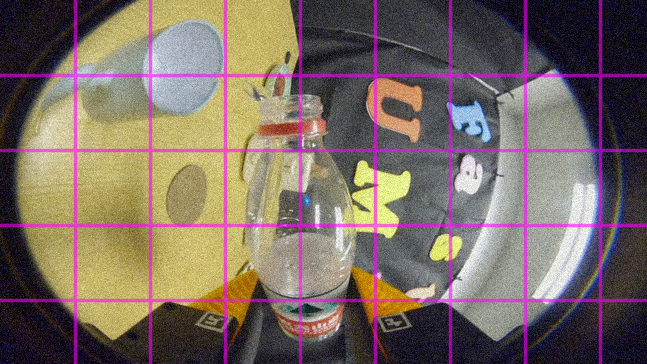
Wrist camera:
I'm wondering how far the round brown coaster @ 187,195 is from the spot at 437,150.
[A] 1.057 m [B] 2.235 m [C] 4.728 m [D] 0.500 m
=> [A]
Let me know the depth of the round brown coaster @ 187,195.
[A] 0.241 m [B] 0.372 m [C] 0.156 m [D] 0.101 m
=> [A]
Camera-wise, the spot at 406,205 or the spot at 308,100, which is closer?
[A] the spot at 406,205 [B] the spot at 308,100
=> [B]
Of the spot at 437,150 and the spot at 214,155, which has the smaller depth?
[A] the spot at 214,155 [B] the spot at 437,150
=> [A]
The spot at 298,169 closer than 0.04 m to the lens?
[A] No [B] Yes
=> [A]
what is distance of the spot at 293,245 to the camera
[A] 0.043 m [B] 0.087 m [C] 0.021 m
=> [B]
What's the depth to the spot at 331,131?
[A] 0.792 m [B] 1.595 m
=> [A]
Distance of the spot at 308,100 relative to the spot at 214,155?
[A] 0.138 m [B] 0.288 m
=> [B]
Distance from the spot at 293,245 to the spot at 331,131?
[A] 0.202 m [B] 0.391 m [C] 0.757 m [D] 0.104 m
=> [C]
